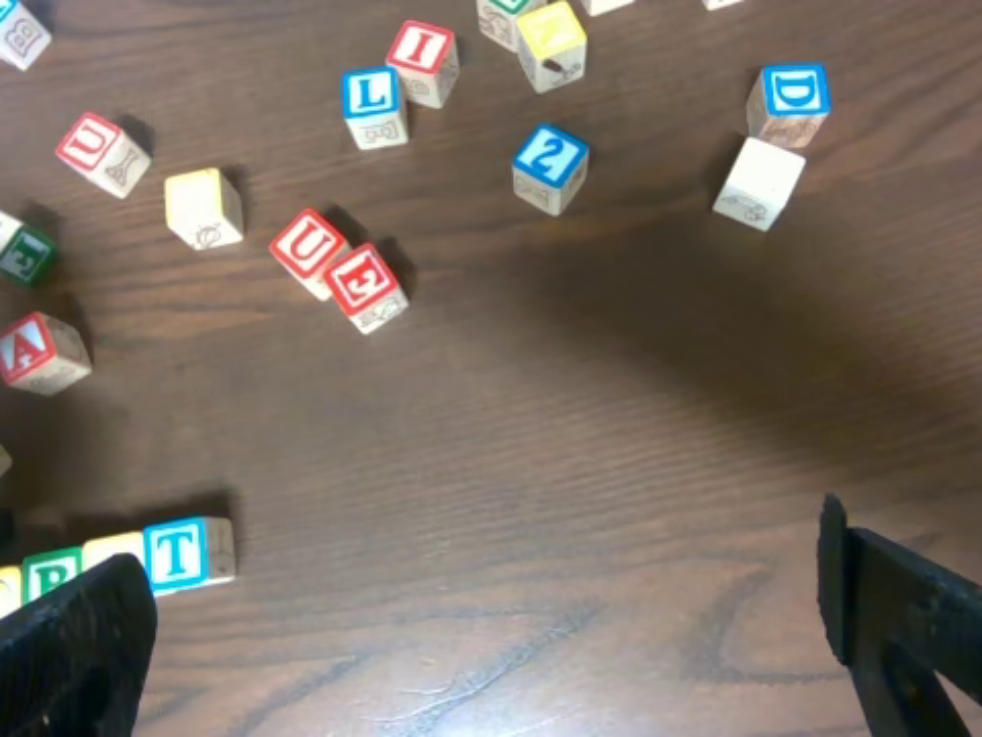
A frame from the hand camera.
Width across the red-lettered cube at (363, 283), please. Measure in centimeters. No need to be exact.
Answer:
3 centimeters
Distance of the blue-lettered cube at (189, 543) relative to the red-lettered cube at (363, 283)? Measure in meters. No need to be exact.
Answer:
0.15 meters
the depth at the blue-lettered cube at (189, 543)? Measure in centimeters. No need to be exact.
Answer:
30 centimeters
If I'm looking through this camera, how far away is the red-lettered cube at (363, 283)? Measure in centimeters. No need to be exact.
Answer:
33 centimeters
